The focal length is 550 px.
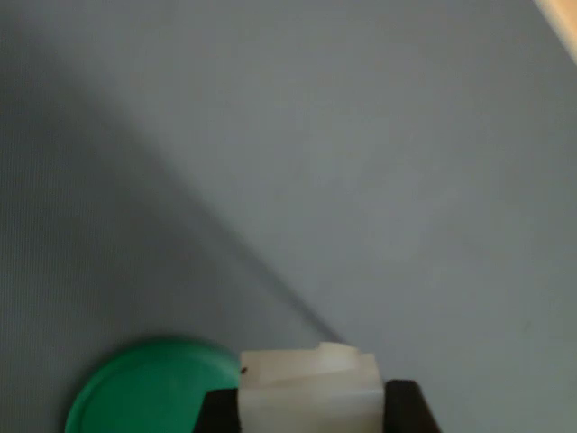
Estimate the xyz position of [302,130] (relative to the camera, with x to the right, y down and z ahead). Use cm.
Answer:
(0.6, -3.7, 23.8)

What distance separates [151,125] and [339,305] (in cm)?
11.8

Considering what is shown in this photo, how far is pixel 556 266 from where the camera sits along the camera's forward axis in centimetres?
27.8

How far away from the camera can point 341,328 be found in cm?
26.3

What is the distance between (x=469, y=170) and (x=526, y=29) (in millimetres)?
67

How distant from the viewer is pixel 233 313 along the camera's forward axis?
25.0 cm

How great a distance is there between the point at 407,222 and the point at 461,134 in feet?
0.154

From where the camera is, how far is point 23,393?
0.233 m

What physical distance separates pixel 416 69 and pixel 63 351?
195mm

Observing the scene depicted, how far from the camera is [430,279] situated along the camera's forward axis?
0.873ft

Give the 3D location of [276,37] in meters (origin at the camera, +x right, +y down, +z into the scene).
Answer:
(-0.005, -0.074, 0.228)

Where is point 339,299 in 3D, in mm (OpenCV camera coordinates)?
(24, 39, 259)

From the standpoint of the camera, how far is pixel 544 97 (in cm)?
25.7

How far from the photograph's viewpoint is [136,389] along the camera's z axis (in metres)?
0.242

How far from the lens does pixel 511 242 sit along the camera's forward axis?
0.886ft

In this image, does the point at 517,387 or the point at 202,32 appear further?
the point at 517,387

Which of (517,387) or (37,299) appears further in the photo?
(517,387)

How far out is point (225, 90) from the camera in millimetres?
229

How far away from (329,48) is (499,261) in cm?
13.2

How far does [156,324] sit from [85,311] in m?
0.030

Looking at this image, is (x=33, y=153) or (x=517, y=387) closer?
(x=33, y=153)
